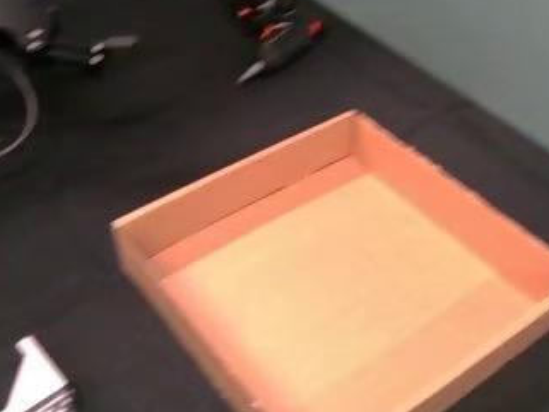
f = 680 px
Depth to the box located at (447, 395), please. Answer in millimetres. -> About 353 mm
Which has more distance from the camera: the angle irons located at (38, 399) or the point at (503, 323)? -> The point at (503, 323)
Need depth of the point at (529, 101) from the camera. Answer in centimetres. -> About 89 cm
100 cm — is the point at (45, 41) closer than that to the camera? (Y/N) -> Y
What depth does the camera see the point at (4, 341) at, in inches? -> About 15 in
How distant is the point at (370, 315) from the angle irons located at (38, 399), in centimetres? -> About 20 cm
